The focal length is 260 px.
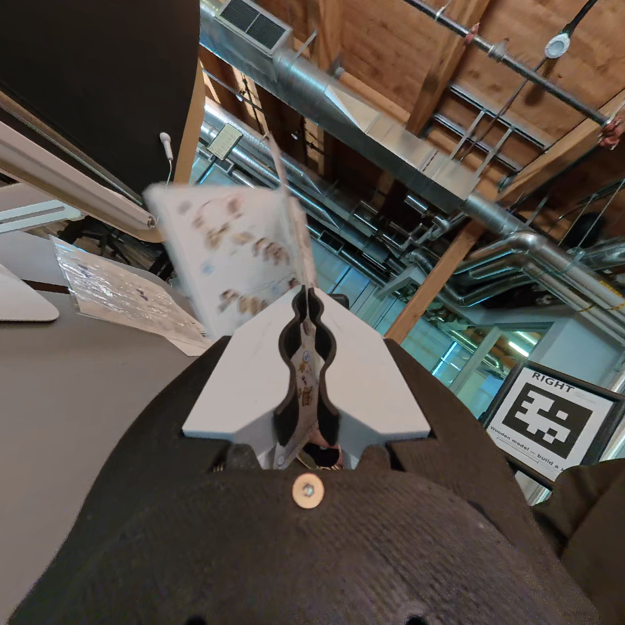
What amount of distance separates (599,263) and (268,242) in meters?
3.188

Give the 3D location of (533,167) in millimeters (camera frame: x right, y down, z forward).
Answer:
(2097, -1380, 2490)

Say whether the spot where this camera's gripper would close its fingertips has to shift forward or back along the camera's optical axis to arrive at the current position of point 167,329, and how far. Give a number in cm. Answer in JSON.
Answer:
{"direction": "forward", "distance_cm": 28.8}

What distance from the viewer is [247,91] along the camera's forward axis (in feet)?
14.457

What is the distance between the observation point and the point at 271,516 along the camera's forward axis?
47 mm

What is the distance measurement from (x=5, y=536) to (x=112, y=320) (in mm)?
280

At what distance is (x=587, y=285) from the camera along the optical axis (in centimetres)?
217.7

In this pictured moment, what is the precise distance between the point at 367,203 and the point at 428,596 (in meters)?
5.207

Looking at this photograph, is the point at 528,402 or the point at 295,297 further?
the point at 528,402

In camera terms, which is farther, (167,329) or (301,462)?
(167,329)

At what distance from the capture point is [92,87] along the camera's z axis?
195mm

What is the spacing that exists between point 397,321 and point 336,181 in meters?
3.330

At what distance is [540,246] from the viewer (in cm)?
218.1

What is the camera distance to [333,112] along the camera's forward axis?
256.0cm

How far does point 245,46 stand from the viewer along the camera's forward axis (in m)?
2.503

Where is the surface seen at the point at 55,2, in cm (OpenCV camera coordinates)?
(-16.1, -19.4, 16.4)

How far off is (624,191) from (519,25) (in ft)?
5.463

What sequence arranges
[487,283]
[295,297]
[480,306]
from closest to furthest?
[295,297], [487,283], [480,306]

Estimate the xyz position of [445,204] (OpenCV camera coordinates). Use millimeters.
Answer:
(1345, -1085, 2645)

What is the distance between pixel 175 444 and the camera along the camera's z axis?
2.43 inches

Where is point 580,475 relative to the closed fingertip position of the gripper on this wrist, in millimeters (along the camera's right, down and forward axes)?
(346, 225, 185)

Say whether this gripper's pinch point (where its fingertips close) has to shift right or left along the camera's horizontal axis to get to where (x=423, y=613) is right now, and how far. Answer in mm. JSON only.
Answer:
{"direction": "right", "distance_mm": 16}

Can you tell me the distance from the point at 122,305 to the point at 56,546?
1.155 ft

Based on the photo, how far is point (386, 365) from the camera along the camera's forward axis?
0.274ft

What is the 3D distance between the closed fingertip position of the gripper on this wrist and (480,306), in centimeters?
506.0

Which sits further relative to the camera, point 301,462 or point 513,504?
point 301,462

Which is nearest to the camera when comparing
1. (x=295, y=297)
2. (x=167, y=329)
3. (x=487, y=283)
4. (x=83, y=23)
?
(x=295, y=297)
